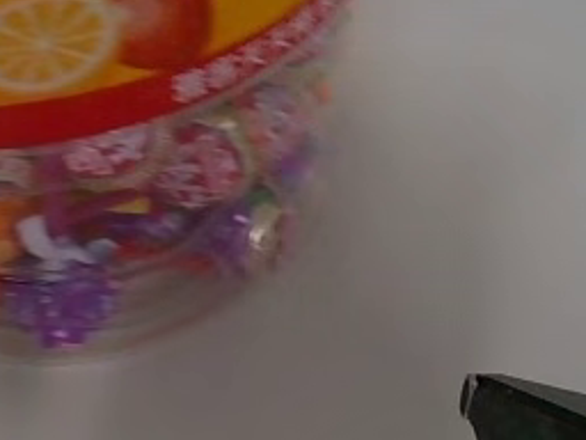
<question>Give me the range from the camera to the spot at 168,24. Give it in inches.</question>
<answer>~4.6 inches</answer>
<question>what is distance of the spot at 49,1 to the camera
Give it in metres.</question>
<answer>~0.107 metres</answer>
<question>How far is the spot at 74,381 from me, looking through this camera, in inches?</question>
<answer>~7.1 inches</answer>
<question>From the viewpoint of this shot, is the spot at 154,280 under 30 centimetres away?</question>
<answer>yep</answer>
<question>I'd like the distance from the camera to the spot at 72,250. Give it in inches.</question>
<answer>~5.9 inches</answer>
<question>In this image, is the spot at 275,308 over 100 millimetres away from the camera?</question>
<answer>yep</answer>
